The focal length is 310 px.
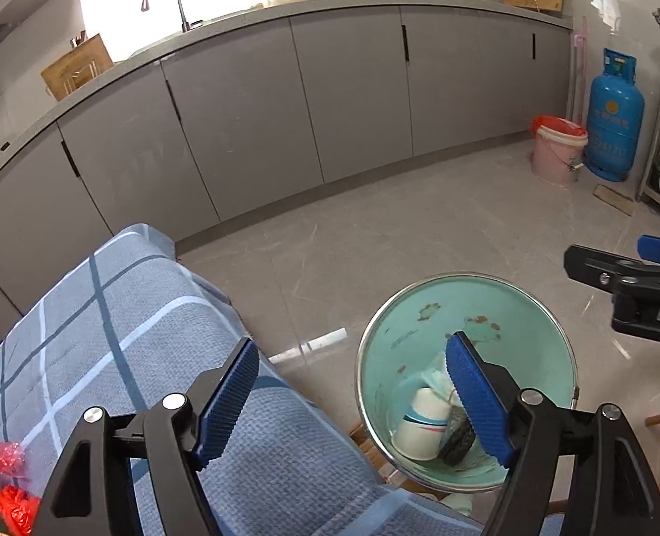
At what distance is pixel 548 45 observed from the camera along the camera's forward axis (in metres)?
0.98

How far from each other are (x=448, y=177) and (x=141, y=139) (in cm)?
120.1

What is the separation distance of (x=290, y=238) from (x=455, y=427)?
0.87 metres

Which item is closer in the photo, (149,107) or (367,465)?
(367,465)

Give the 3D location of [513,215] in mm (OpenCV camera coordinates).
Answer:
(672, -191, 967)

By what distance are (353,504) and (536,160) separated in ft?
4.77

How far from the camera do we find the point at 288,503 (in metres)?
0.11

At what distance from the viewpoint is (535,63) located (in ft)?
3.43

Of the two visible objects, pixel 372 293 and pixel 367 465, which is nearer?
pixel 367 465

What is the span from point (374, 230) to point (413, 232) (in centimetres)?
13.6

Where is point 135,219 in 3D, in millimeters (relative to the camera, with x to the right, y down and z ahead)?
(-727, -174, 962)

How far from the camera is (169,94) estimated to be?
0.75 metres

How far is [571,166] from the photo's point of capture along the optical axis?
955mm

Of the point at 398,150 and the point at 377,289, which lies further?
the point at 398,150

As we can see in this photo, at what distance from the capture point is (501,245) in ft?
2.88

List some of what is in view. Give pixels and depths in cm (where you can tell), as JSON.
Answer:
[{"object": "teal enamel basin", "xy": [452, 321], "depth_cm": 35.9}, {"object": "blue checked cloth", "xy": [130, 331], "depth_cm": 21.4}, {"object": "white paper cup", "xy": [423, 423], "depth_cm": 34.3}, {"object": "red packet", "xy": [13, 508]}]

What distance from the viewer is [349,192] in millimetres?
1237

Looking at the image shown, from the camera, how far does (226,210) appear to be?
109.2 cm
